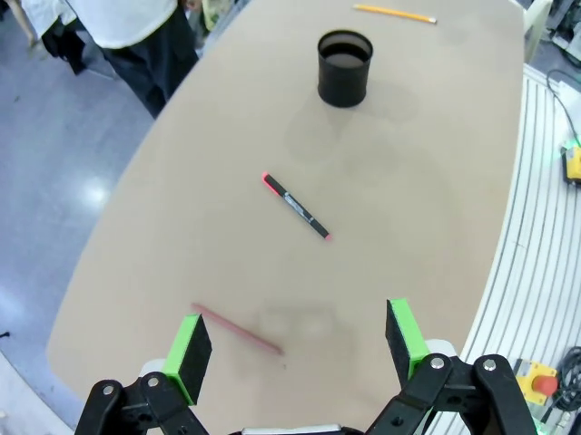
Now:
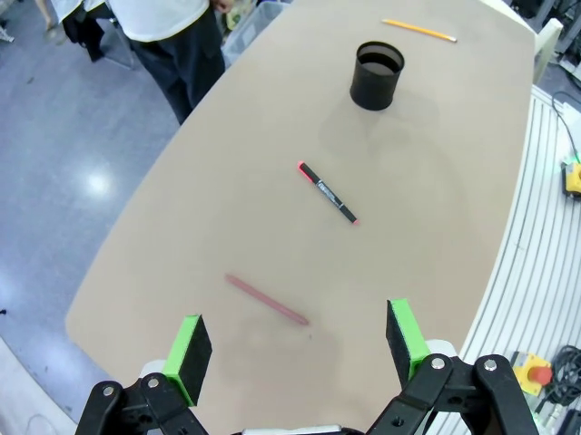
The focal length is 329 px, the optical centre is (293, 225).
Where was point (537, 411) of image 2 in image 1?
[544, 421]
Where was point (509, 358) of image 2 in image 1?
[511, 363]
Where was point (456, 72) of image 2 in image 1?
[437, 57]
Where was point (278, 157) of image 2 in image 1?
[241, 169]
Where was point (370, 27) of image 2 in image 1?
[342, 14]
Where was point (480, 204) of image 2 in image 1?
[471, 204]
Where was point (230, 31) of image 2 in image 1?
[208, 32]
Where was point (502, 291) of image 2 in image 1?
[502, 294]
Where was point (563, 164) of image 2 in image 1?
[562, 149]
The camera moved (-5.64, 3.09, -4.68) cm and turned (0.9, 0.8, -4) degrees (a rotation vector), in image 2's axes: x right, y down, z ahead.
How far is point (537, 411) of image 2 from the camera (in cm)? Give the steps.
Same point in image 1: (544, 421)
Lens distortion: too large to triangulate
Depth ≈ 46.2 cm
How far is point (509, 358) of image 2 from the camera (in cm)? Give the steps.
Same point in image 1: (511, 363)
Lens distortion: too large to triangulate
Depth ≈ 55.0 cm
